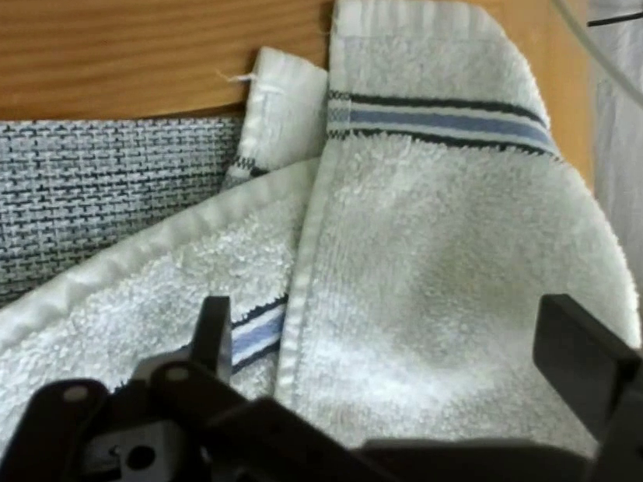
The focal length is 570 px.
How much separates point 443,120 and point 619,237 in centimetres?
41.4

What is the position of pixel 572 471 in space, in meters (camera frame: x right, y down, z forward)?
(0.039, 0.036, 0.092)

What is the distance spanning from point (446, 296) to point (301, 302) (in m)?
0.05

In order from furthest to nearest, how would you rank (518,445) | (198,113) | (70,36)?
(198,113)
(70,36)
(518,445)

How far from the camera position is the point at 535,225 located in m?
0.18

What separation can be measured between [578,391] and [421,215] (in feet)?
0.23

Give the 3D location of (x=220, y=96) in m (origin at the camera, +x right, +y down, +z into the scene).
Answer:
(-0.032, -0.046, 0.180)

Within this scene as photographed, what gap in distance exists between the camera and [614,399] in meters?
0.13

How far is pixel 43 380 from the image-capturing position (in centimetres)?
16.1

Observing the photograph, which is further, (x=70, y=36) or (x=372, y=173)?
(x=372, y=173)

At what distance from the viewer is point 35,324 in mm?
159

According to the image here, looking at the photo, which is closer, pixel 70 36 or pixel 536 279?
pixel 70 36

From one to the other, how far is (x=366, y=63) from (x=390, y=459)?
137 millimetres

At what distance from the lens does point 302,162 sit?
18.8 cm

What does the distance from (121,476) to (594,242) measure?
0.485ft

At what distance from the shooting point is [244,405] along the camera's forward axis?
97mm

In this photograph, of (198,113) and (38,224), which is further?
(198,113)

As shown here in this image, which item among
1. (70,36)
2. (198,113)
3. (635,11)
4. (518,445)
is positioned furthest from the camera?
(635,11)

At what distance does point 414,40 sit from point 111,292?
0.417 feet

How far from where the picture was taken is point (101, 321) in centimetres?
16.8

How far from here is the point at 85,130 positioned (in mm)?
159

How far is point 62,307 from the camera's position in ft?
0.53

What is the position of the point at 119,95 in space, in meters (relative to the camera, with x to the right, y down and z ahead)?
(-0.059, -0.043, 0.163)
